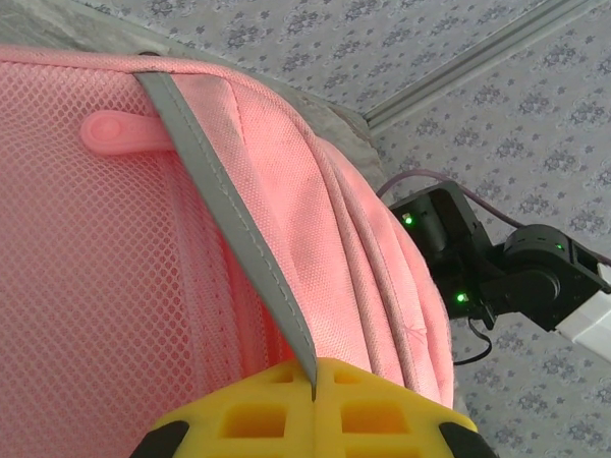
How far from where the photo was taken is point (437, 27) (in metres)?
0.671

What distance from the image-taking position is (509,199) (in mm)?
765

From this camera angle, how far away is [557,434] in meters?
0.720

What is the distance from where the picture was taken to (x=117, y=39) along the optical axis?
0.429 meters

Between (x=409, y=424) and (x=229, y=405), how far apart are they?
0.031 metres

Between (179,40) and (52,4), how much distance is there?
0.161 meters

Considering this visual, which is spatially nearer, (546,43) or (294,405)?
(294,405)

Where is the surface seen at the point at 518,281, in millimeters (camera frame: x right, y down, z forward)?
(158, 39, 295)

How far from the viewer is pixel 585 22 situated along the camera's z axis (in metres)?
0.684

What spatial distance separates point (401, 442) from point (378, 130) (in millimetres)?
912

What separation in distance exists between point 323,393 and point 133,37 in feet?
1.610

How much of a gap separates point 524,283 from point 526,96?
58.6 cm

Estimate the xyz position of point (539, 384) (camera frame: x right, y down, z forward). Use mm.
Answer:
(433, 288, 737)

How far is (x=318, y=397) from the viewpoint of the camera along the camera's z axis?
0.071 meters

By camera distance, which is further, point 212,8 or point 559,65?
point 559,65

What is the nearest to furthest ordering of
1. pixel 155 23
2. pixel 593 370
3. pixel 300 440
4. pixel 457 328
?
pixel 300 440 → pixel 155 23 → pixel 593 370 → pixel 457 328

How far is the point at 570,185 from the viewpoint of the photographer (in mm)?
704

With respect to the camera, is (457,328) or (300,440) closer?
(300,440)

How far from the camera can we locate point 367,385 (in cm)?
7.6

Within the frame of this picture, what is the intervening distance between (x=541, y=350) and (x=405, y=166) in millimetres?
449

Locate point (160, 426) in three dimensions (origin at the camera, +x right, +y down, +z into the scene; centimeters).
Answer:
(-2.3, 3.1, 6.2)

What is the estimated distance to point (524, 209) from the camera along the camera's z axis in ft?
2.461

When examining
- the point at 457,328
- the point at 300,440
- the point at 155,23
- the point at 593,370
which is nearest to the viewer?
the point at 300,440
